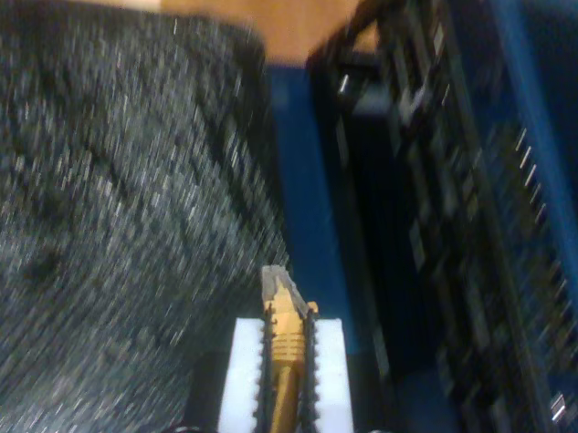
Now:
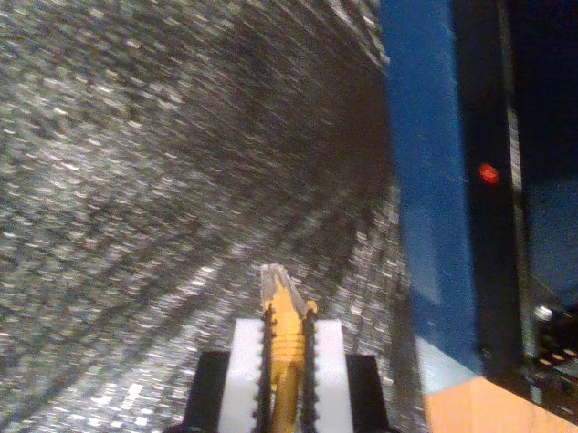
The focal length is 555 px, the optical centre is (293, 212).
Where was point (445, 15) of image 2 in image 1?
[339, 270]
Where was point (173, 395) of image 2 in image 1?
out of view
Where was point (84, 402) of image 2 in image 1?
out of view
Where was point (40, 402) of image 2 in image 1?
out of view
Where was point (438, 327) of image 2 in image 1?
out of view
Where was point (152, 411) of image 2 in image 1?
out of view
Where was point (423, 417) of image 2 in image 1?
out of view
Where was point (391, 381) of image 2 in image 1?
out of view
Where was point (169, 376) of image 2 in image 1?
out of view
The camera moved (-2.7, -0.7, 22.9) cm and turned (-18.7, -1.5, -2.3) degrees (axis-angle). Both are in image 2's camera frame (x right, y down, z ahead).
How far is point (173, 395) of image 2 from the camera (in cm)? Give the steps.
In image 1: out of view, so can't triangulate
Depth by eye ≈ 25.0 cm
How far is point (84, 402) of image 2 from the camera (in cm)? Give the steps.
In image 1: out of view, so can't triangulate
Depth by eye ≈ 23.5 cm
